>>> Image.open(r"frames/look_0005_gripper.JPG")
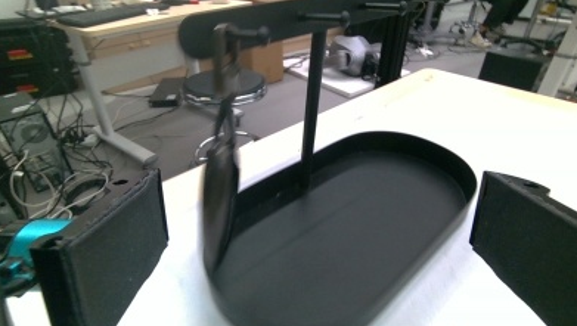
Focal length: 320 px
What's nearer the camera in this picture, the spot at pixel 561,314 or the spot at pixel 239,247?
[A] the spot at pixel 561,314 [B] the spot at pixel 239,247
A
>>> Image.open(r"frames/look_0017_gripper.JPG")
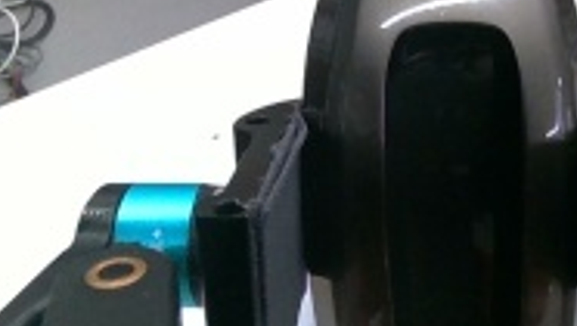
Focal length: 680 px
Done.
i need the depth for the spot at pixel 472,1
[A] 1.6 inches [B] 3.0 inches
B
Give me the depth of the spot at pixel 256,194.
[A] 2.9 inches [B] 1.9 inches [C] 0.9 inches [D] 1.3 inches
A
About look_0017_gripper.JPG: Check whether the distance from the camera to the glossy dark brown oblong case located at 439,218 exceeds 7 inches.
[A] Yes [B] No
B
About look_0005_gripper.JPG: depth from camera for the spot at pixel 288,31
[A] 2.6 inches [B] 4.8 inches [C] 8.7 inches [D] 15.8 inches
C
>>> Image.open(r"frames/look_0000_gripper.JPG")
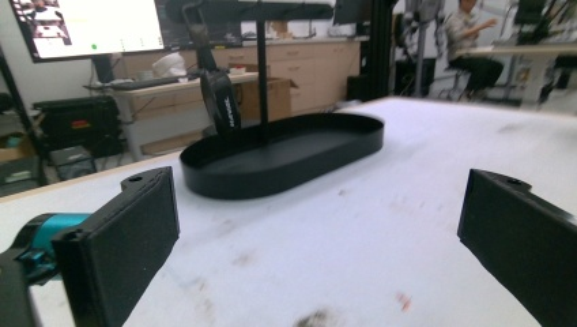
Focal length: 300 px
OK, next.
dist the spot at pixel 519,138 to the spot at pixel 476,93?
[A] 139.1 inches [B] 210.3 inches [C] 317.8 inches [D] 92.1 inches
A
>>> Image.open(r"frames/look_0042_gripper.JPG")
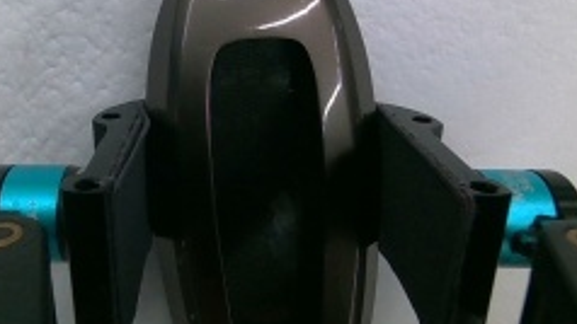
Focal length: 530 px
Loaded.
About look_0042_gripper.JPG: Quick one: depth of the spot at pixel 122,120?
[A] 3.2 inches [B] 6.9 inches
A
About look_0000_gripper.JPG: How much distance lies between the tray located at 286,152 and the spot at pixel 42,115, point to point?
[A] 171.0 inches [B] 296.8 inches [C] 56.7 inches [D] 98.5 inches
D
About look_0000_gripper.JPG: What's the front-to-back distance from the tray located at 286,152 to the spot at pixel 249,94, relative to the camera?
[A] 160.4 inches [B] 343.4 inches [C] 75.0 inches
C
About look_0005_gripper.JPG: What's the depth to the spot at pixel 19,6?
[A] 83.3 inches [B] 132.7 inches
A
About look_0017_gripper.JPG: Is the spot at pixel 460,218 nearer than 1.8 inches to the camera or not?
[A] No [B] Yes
A
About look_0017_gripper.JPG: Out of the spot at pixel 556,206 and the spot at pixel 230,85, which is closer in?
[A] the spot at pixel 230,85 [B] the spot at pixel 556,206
B
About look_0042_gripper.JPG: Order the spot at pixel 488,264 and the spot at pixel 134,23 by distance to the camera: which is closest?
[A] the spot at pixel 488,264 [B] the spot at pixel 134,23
A
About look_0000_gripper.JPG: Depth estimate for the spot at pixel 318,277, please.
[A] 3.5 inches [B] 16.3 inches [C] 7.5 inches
C
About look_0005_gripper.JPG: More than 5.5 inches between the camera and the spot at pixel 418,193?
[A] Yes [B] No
A
